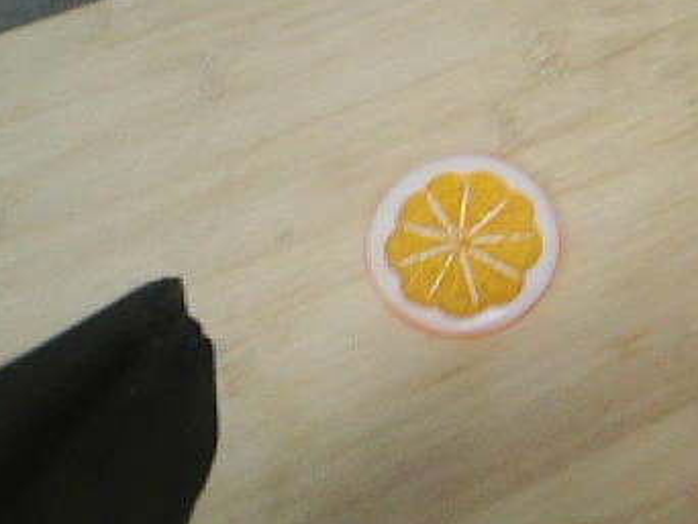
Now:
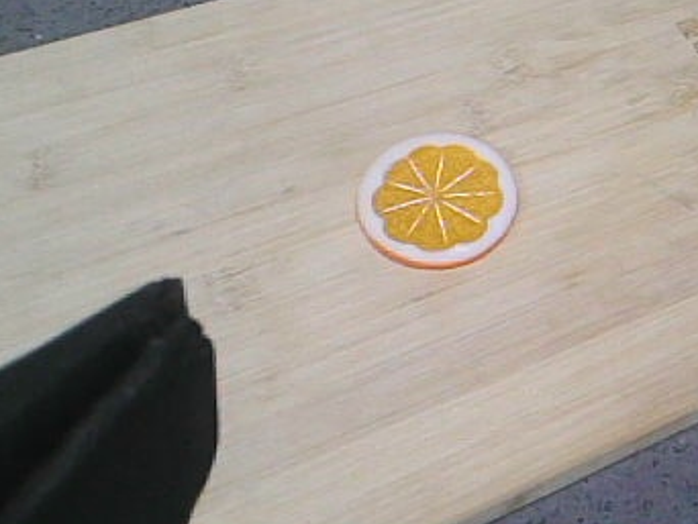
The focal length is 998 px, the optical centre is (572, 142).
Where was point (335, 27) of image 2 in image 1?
[329, 4]
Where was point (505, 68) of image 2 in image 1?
[538, 55]
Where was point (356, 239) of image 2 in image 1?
[368, 299]
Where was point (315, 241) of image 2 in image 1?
[320, 304]
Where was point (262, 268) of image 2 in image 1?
[259, 343]
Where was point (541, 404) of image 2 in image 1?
[597, 514]
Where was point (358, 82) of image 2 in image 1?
[360, 82]
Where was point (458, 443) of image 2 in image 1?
out of view
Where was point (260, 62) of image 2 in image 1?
[240, 57]
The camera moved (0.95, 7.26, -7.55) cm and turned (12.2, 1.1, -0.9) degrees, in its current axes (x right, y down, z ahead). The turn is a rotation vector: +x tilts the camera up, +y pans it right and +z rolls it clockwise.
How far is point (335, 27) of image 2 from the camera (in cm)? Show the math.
Match in image 1: (329, 4)
Lens distortion: small
Without the rotation = (329, 4) rotated by (-12.2, -1.1, 0.9) degrees = (311, 213)
Shift in y = 213 − 27 = 186 px
Pixels from centre = 213 − 142 = 71 px
Depth = (focal length × move down − pixels from centre × move ahead) / shift = (998 × 7.26 − 71 × (-7.55)) / 186 = (7245.48 − (-536.05)) / 186 = 7781.53 / 186 = 41.8 cm
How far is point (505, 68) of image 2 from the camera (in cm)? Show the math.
Match in image 1: (538, 55)
Lens distortion: small
Without the rotation = (538, 55) rotated by (-12.2, -1.1, 0.9) degrees = (518, 268)
Shift in y = 268 − 68 = 200 px
Pixels from centre = 268 − 142 = 126 px
Depth = (focal length × move down − pixels from centre × move ahead) / shift = (998 × 7.26 − 126 × (-7.55)) / 200 = (7245.48 − (-951.3)) / 200 = 8196.78 / 200 = 41.0 cm
